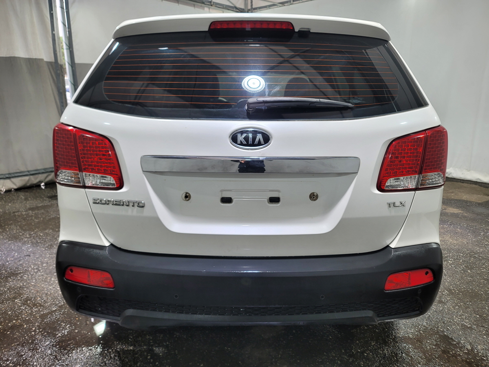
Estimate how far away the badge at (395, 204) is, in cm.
143.7
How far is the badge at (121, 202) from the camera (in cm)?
143.6
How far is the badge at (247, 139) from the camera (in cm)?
132.0
